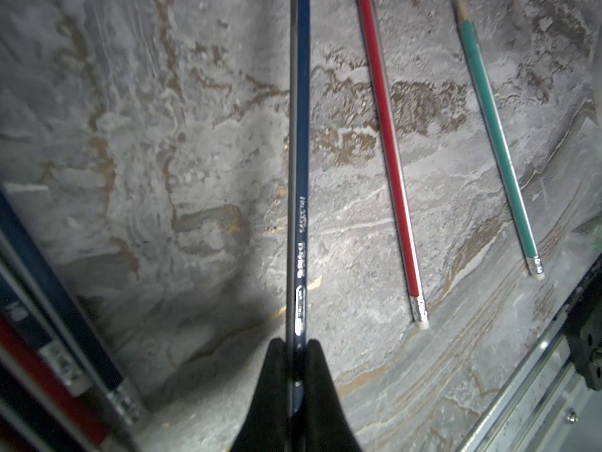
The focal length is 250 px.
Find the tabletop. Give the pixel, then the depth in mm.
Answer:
(177, 156), 93 mm

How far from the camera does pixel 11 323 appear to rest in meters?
0.077

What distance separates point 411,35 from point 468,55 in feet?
0.134

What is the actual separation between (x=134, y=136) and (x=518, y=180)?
0.227m

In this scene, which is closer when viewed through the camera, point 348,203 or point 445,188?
point 348,203

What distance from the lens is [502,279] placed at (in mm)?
176

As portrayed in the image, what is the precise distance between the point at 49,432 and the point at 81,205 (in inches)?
2.71

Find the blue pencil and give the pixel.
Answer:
[300, 156]

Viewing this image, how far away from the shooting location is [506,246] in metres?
0.174

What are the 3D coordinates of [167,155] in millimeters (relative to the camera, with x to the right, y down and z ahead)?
(-50, -25, 92)

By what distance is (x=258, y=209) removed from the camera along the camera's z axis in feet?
0.351

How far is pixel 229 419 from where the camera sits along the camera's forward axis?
0.110 m

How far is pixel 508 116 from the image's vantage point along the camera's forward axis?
16.5cm

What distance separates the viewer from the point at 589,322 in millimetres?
205

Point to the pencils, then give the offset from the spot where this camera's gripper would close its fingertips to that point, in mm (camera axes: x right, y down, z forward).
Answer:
[391, 156], offset (47, -79, 29)

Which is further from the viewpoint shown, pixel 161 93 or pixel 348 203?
pixel 348 203

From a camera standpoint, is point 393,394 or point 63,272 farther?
point 393,394

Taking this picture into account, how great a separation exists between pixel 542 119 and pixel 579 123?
1.97 inches

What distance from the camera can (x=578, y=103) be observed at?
0.641ft

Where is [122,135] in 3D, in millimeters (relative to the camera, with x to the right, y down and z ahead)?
(-62, -30, 86)
